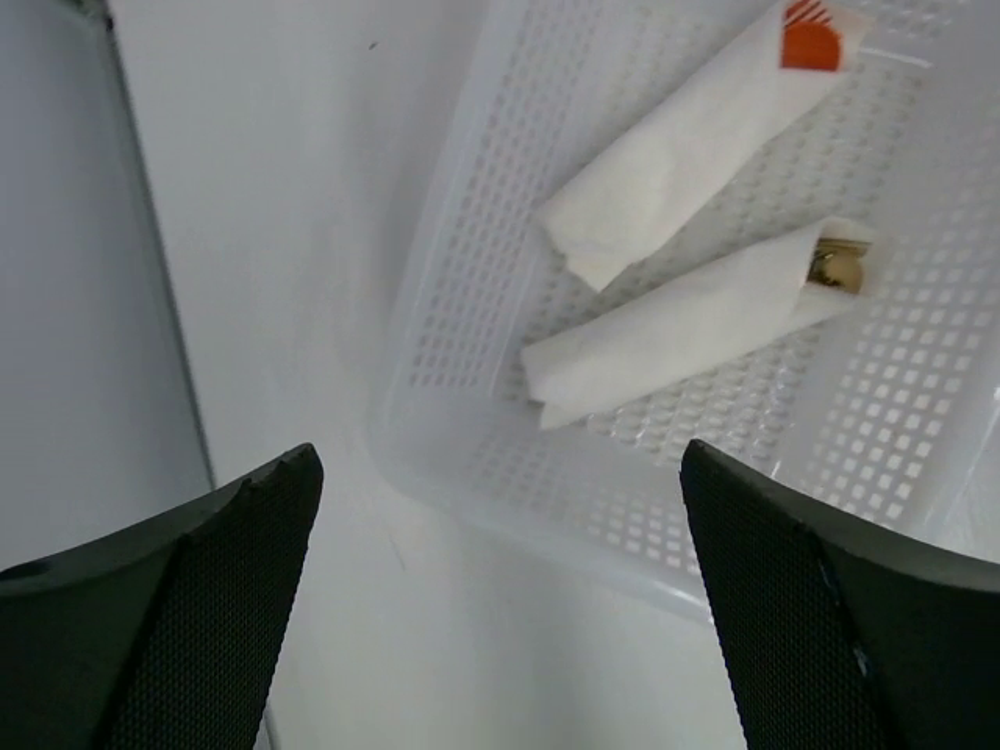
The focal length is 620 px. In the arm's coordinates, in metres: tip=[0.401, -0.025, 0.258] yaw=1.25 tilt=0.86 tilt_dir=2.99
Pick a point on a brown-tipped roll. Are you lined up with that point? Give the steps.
Brown-tipped roll: at (688, 321)
Where the gripper would land if lowered straight down: (563, 396)
Offset right in the image ≈ 0.068 m
Offset up in the image ≈ 0.042 m
Image right, in the arm's axes = (cos(yaw), sin(yaw)) = (cos(1.25), sin(1.25)) = (0.315, 0.949)
Image up, in the arm's axes = (-sin(yaw), cos(yaw)) = (-0.949, 0.315)
Move = offset right × image right + offset up × image up = 0.068 × (0.315, 0.949) + 0.042 × (-0.949, 0.315) = (-0.018, 0.078) m
New position = tip + move = (0.401, -0.025) + (-0.018, 0.078) = (0.383, 0.053) m
Length of the move = √((-0.018)² + 0.078²) = 0.080 m
Lined up (within 0.02 m)? 0.080 ≥ 0.02, so no
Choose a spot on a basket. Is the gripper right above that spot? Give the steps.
Basket: at (453, 282)
Where the gripper would land if lowered straight down: (563, 396)
Offset right in the image ≈ -0.062 m
Offset up in the image ≈ 0.066 m
Image right, in the arm's axes = (cos(yaw), sin(yaw)) = (cos(1.25), sin(1.25)) = (0.315, 0.949)
Image up, in the arm's axes = (-sin(yaw), cos(yaw)) = (-0.949, 0.315)
Move = offset right × image right + offset up × image up = -0.062 × (0.315, 0.949) + 0.066 × (-0.949, 0.315) = (-0.082, -0.038) m
New position = tip + move = (0.401, -0.025) + (-0.082, -0.038) = (0.319, -0.063) m
Length of the move = √((-0.082)² + (-0.038)²) = 0.090 m
Lined up (within 0.02 m)? 0.090 ≥ 0.02, so no
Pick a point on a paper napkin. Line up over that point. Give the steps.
Paper napkin: at (672, 141)
Where the gripper would land if lowered straight down: (563, 396)
Offset right in the image ≈ 0.062 m
Offset up in the image ≈ 0.146 m
Image right, in the arm's axes = (cos(yaw), sin(yaw)) = (cos(1.25), sin(1.25)) = (0.315, 0.949)
Image up, in the arm's axes = (-sin(yaw), cos(yaw)) = (-0.949, 0.315)
Move = offset right × image right + offset up × image up = 0.062 × (0.315, 0.949) + 0.146 × (-0.949, 0.315) = (-0.119, 0.105) m
New position = tip + move = (0.401, -0.025) + (-0.119, 0.105) = (0.282, 0.080) m
Length of the move = √((-0.119)² + 0.105²) = 0.159 m
Already lined up (within 0.02 m)? 0.159 ≥ 0.02, so no
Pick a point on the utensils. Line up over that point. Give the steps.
Utensils: at (810, 44)
Where the gripper would land if lowered straight down: (563, 396)
Offset right in the image ≈ 0.131 m
Offset up in the image ≈ 0.186 m
Image right, in the arm's axes = (cos(yaw), sin(yaw)) = (cos(1.25), sin(1.25)) = (0.315, 0.949)
Image up, in the arm's axes = (-sin(yaw), cos(yaw)) = (-0.949, 0.315)
Move = offset right × image right + offset up × image up = 0.131 × (0.315, 0.949) + 0.186 × (-0.949, 0.315) = (-0.135, 0.183) m
New position = tip + move = (0.401, -0.025) + (-0.135, 0.183) = (0.266, 0.158) m
Length of the move = √((-0.135)² + 0.183²) = 0.227 m
Already lined up (within 0.02 m)? 0.227 ≥ 0.02, so no
